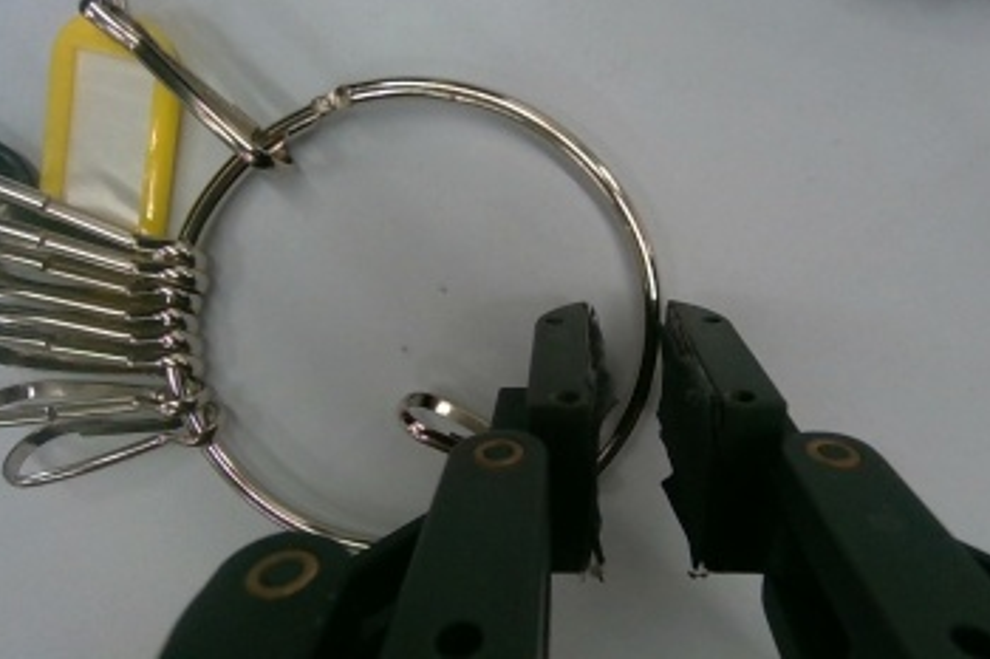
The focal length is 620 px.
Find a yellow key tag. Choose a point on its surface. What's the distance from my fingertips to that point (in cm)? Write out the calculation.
Where the fingertips would meet: pixel (624, 355), depth ≈ 11.2 cm
Yellow key tag: pixel (111, 123), depth ≈ 10.9 cm
Ahead = object depth − fingertip depth = 10.9 − 11.2 = -0.3 cm
Right of the fingertips ≈ -9.2 cm
Down from the fingertips ≈ -4.2 cm
Distance = √(ahead² + right² + down²) = √((-0.3)² + (-9.2)² + (-4.2)²) = 10.1 cm
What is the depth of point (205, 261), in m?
0.112
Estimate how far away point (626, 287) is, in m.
0.113
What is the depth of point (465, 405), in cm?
11.7
